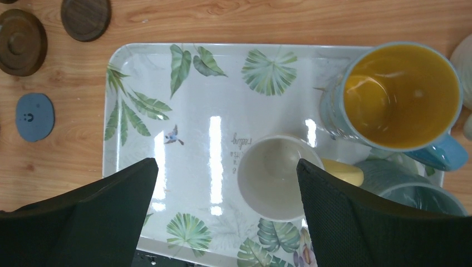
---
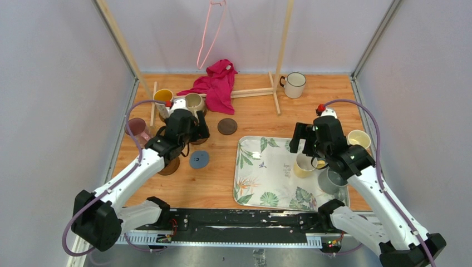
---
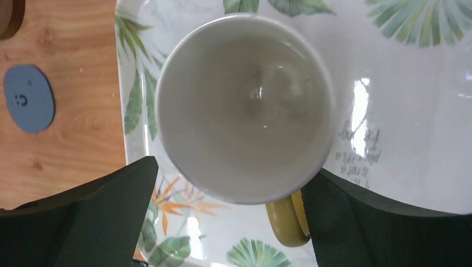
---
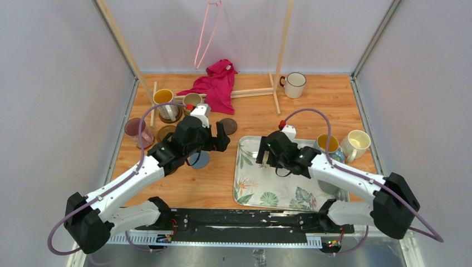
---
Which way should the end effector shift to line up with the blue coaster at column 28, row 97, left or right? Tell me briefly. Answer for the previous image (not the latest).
Going by the photo, left.
